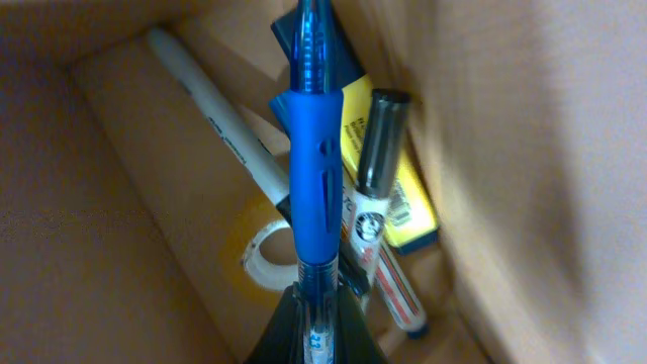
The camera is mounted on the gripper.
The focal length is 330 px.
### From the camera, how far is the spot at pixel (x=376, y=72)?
Looking through the camera, the spot at pixel (x=376, y=72) is about 13.6 centimetres away.

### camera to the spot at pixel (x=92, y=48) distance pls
In this image, the depth of the spot at pixel (x=92, y=48) is roughly 13.2 centimetres.

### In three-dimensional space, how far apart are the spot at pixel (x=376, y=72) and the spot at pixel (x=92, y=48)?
The vector from the spot at pixel (x=376, y=72) to the spot at pixel (x=92, y=48) has a length of 11.7 centimetres.

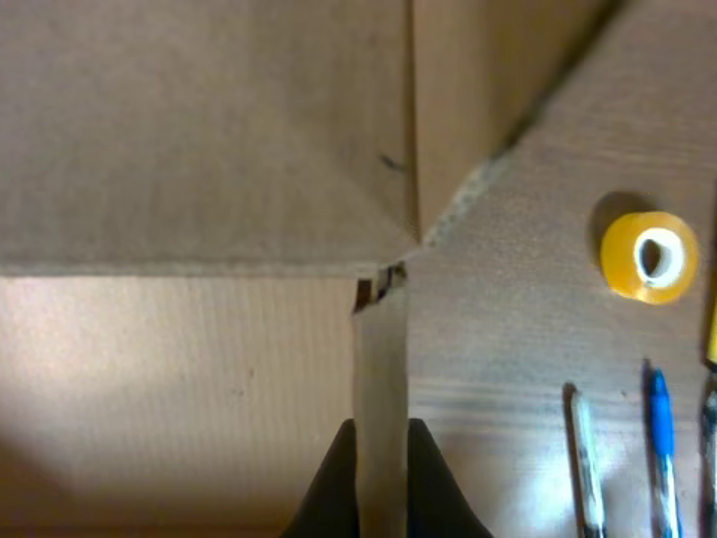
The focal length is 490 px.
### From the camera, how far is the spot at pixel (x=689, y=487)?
Looking through the camera, the spot at pixel (x=689, y=487) is about 31.4 centimetres away.

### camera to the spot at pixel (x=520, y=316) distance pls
In this image, the depth of the spot at pixel (x=520, y=316) is roughly 29.1 centimetres.

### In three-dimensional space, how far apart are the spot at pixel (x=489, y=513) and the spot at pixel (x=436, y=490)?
The vector from the spot at pixel (x=489, y=513) to the spot at pixel (x=436, y=490) has a length of 27.4 centimetres.

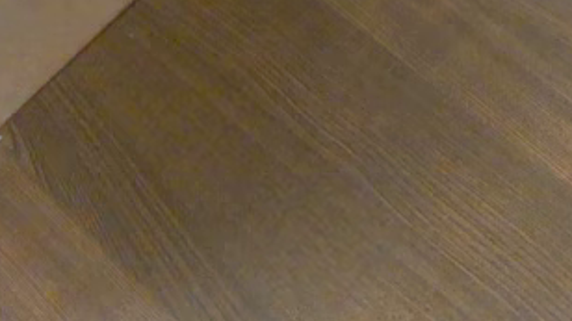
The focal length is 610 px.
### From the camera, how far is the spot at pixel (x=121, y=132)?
Looking through the camera, the spot at pixel (x=121, y=132) is about 53.1 centimetres away.

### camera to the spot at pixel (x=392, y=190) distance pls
In this image, the depth of the spot at pixel (x=392, y=190) is roughly 47.4 centimetres.

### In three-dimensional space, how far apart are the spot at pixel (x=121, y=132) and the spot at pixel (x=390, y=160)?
The vector from the spot at pixel (x=121, y=132) to the spot at pixel (x=390, y=160) has a length of 22.7 centimetres.

